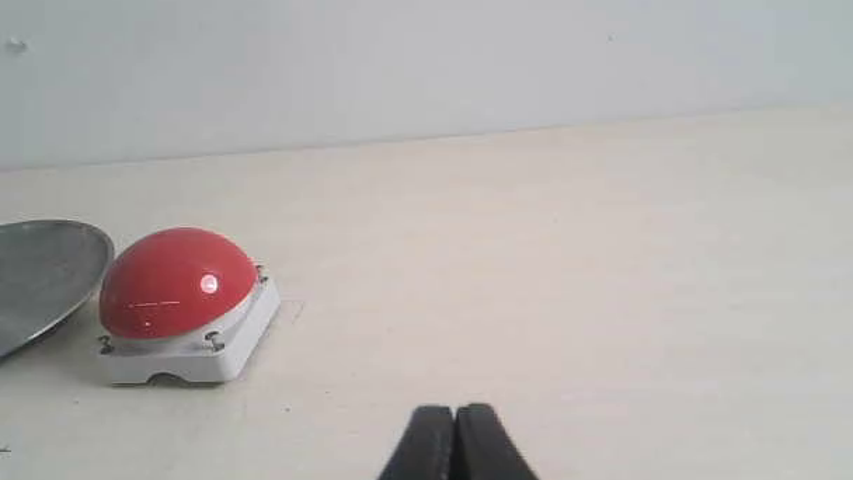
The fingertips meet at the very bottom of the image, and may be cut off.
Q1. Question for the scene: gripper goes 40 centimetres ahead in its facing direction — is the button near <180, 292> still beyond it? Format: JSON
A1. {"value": false}

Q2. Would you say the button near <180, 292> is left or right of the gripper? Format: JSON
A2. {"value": "left"}

